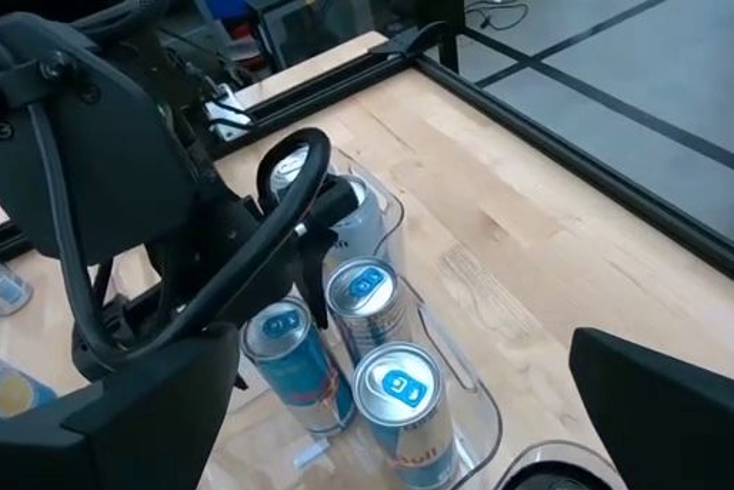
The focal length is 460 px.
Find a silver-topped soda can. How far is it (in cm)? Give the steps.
Position in the image: (286, 352)
Edge pixels: (271, 387), (330, 354)
Span in pixels = sqrt((330 - 271)^2 + (387 - 354)^2) = 68 px
Physical span ≈ 4.5 cm
Depth = focal length * physical span / span in pixels = 460 * 4.5 / 68 = 30.4 cm
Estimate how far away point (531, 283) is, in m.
0.449
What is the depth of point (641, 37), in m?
2.203
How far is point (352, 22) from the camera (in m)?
2.425
